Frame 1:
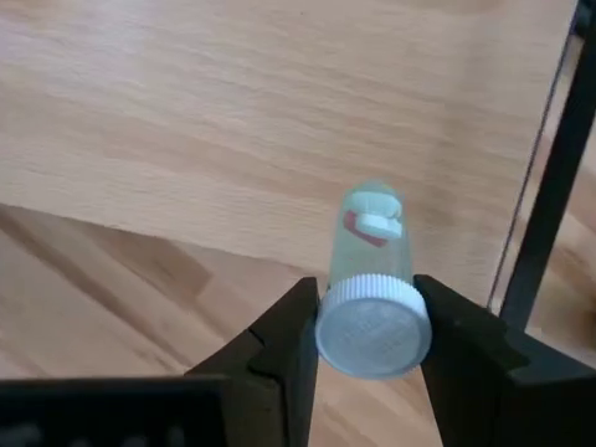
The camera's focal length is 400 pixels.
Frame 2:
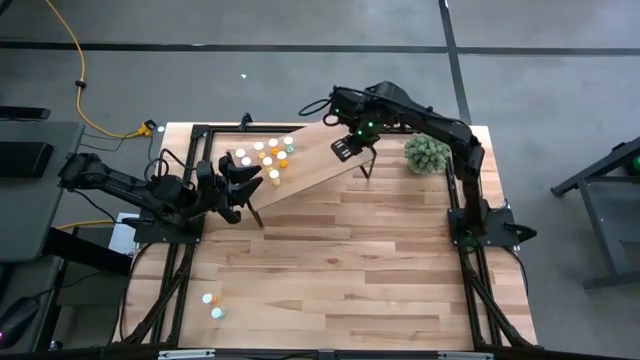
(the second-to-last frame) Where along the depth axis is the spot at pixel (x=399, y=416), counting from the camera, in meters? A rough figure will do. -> 0.35 metres
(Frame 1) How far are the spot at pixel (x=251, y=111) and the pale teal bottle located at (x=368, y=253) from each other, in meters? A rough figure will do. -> 0.10 metres
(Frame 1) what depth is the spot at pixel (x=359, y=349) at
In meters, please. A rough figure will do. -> 0.09 metres
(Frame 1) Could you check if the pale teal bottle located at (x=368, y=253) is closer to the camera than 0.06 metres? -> No
